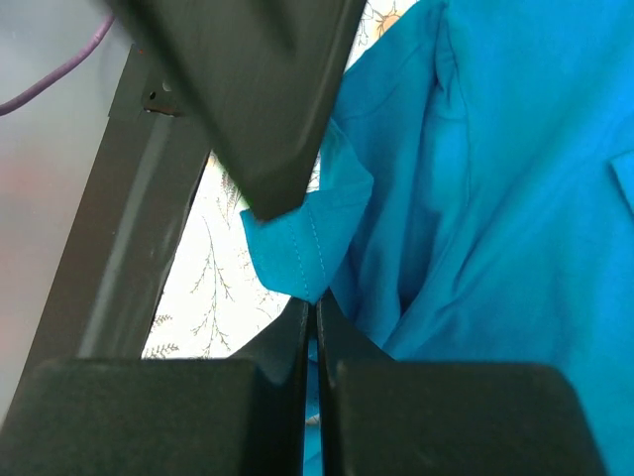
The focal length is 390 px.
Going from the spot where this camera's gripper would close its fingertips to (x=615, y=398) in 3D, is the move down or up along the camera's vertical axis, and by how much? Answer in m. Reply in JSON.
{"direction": "down", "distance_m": 0.035}

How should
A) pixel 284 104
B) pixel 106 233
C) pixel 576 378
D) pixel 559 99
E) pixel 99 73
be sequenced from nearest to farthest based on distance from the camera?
pixel 284 104
pixel 576 378
pixel 559 99
pixel 106 233
pixel 99 73

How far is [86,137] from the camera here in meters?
0.329

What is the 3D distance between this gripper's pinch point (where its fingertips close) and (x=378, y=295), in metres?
0.025

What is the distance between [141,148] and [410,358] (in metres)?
0.244

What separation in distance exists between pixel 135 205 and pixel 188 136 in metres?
0.065

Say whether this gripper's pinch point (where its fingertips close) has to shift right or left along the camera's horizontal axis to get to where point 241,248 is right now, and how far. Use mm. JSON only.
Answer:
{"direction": "left", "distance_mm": 43}

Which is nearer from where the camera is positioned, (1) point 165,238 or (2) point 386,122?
(2) point 386,122

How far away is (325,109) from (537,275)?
120mm

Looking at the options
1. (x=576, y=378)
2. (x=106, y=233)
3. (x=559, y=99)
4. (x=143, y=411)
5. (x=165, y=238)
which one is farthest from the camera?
(x=106, y=233)

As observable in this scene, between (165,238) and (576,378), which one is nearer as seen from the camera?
(576,378)

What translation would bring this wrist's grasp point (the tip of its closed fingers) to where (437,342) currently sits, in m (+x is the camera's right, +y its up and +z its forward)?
(0.052, -0.023, 0.015)

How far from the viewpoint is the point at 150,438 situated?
3.0cm

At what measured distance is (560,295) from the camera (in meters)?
0.147

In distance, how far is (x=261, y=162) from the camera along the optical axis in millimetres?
80

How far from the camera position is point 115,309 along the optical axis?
0.271m

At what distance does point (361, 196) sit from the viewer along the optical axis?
0.417ft

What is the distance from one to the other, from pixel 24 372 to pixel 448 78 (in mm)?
371

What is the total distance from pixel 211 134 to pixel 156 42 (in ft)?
0.060

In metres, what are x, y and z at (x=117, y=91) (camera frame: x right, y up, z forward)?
(-0.166, 0.125, 0.320)

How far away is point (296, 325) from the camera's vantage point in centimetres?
10.1

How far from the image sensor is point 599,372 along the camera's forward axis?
0.136 metres

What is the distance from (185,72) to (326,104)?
0.088 feet

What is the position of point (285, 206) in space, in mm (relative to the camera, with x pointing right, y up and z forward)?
(-7, 8, 88)

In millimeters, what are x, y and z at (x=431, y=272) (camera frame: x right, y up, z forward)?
(49, -13, 168)

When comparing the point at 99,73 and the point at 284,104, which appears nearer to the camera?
the point at 284,104

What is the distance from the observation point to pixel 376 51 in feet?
0.592
